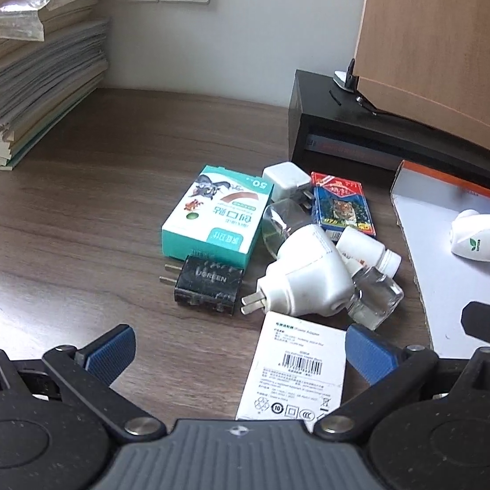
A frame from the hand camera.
- In Hebrew reading order, which of the black plug or the white plug adapter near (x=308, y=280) would be read last?
A: the white plug adapter
B: the black plug
- B
- From the point of view of a person staring straight into this camera, is the wooden board near (x=455, y=52) toward their right or left?
A: right
B: left
- B
- Viewing this photo upside down, on which side of the black plug does the white plug adapter appear: left or right?
A: left
B: right
- A
